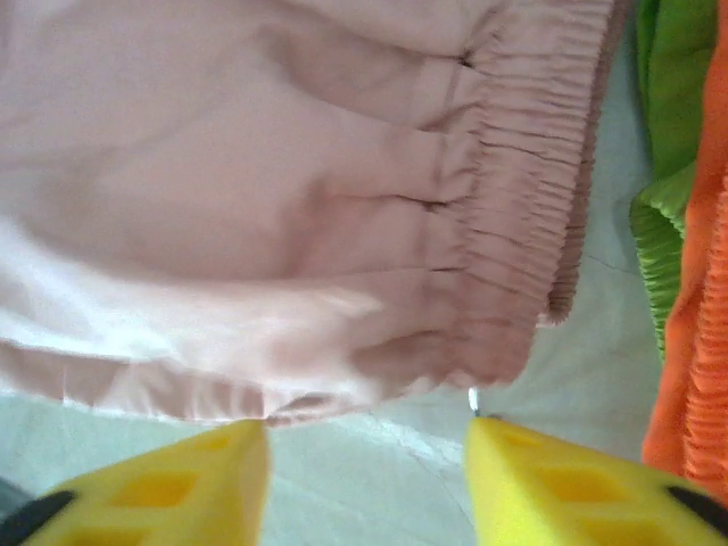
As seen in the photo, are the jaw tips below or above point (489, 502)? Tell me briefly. In the photo, the jaw tips are above point (489, 502).
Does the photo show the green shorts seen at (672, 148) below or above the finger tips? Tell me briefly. The green shorts seen at (672, 148) appears above the finger tips in the photo.
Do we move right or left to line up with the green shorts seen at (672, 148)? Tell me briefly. Right, judging by the image.
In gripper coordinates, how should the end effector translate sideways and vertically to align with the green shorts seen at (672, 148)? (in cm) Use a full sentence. It's 9.9 cm to the right and 4.6 cm up in the gripper's frame.
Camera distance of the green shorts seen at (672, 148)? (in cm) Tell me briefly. It's roughly 14.2 cm from the lens.
